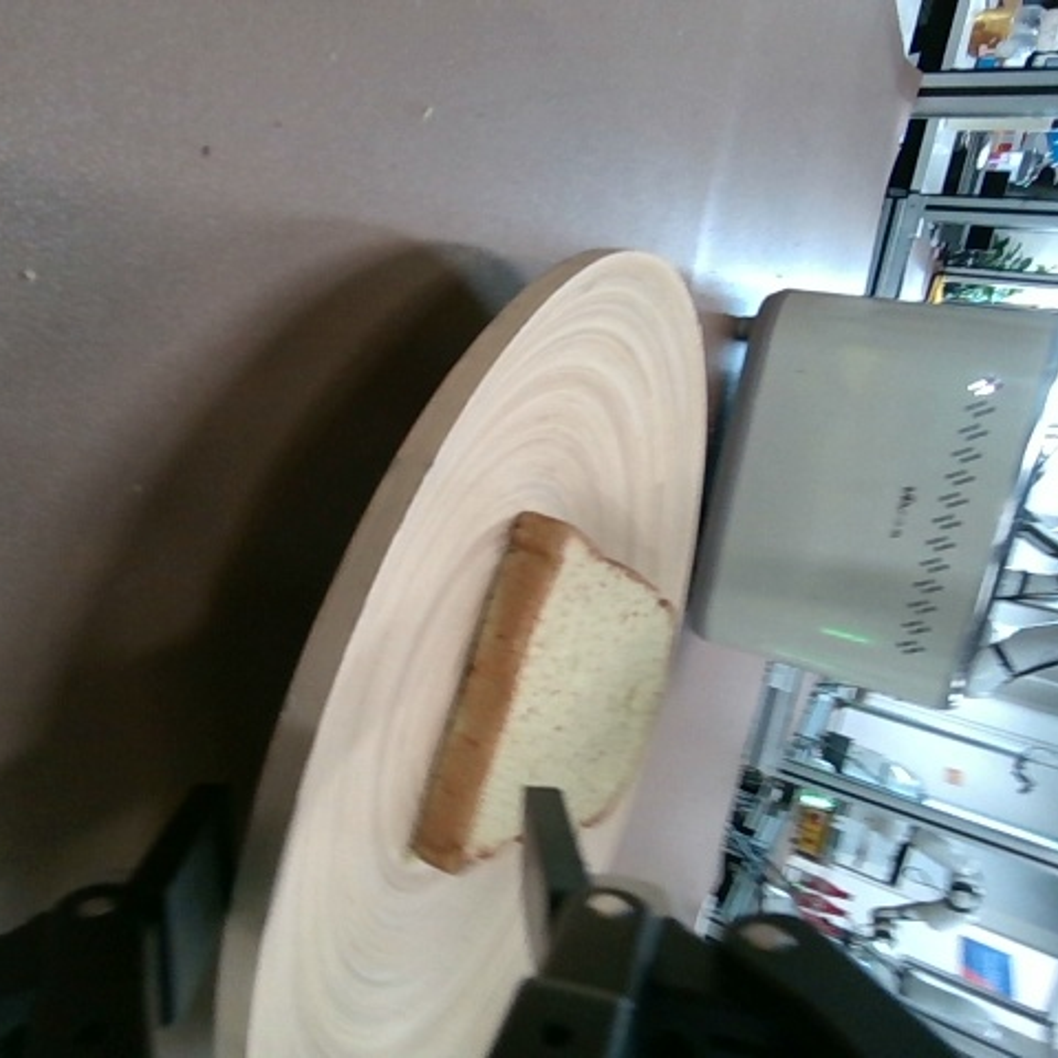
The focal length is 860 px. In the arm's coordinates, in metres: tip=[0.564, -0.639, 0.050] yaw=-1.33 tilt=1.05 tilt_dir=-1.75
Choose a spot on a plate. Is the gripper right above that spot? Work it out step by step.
Plate: pixel (600, 422)
Spot straight below the gripper: (182, 767)
Gap right in the picture ≈ 0.165 m
Gap up in the picture ≈ 0.037 m
Picture right, in the arm's axes = (cos(yaw), sin(yaw)) = (cos(-1.33), sin(-1.33)) = (0.238, -0.971)
Picture up, in the arm's axes = (-sin(yaw), cos(yaw)) = (0.971, 0.238)
Move = gap right × picture right + gap up × picture up = 0.165 × (0.238, -0.971) + 0.037 × (0.971, 0.238) = (0.075, -0.151) m
New position = tip + move = (0.564, -0.639) + (0.075, -0.151) = (0.639, -0.790) m
Length of the move = √(0.075² + (-0.151)²) = 0.169 m
Lined up (within 0.02 m)? 0.169 ≥ 0.02, so no
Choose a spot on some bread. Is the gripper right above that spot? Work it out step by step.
Bread: pixel (567, 686)
Spot straight below the gripper: (182, 767)
Gap right in the picture ≈ 0.123 m
Gap up in the picture ≈ -0.040 m, ignoring height (the point only appears above the landing spot because of the viewpoint)
Picture right, in the arm's axes = (cos(yaw), sin(yaw)) = (cos(-1.33), sin(-1.33)) = (0.238, -0.971)
Picture up, in the arm's axes = (-sin(yaw), cos(yaw)) = (0.971, 0.238)
Move = gap right × picture right + gap up × picture up = 0.123 × (0.238, -0.971) + (-0.040) × (0.971, 0.238) = (-0.010, -0.129) m
New position = tip + move = (0.564, -0.639) + (-0.010, -0.129) = (0.554, -0.768) m
Length of the move = √((-0.010)² + (-0.129)²) = 0.129 m
Lined up (within 0.02 m)? 0.129 ≥ 0.02, so no
